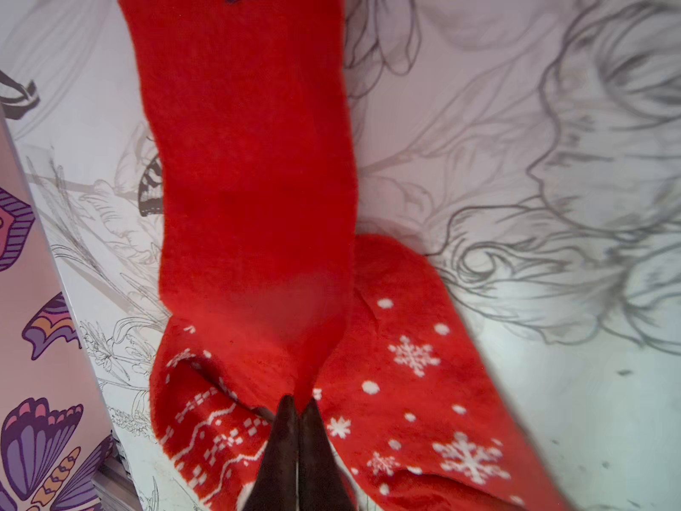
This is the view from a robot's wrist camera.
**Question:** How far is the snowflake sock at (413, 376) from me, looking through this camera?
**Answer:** 11.4 cm

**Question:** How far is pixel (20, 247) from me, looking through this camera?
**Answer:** 21.5 cm

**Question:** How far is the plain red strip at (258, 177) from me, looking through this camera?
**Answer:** 9.8 cm

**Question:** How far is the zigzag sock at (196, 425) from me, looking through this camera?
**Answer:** 14.7 cm

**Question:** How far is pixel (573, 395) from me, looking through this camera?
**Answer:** 10.8 cm

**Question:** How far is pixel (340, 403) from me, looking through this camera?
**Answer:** 13.5 cm

